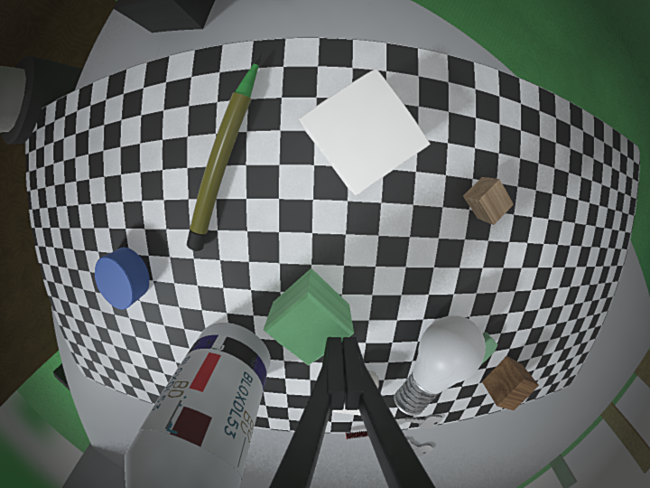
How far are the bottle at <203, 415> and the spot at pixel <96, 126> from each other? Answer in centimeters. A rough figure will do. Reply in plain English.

Between the bottle at <203, 415> and the spot at pixel <96, 126>, the distance is 20 centimeters.

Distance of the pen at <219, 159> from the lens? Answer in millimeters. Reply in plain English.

The z-distance from the camera to the pen at <219, 159> is 126 millimeters.

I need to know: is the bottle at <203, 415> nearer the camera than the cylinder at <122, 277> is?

yes

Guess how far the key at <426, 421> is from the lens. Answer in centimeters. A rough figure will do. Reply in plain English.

Looking through the camera, the key at <426, 421> is about 20 centimeters away.

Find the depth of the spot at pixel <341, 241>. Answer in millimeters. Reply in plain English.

The spot at pixel <341, 241> lies at roughly 150 millimeters from the camera.

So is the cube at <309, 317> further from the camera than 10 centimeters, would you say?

yes

